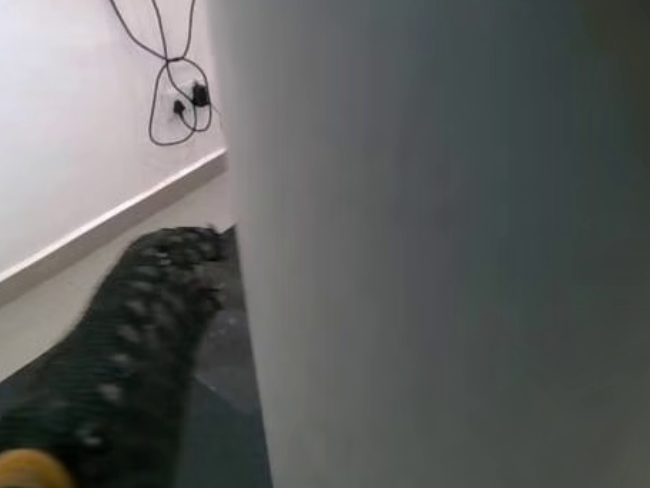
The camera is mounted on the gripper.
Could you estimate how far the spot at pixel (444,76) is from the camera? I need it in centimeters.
approximately 4.4 centimeters
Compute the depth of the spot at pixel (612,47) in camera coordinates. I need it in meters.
approximately 0.051 meters
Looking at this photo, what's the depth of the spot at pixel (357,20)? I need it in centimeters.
approximately 5.0 centimeters
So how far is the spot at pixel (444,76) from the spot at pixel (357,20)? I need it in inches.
approximately 0.4 inches
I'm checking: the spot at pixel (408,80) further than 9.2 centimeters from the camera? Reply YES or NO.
NO
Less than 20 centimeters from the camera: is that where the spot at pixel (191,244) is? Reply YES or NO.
YES
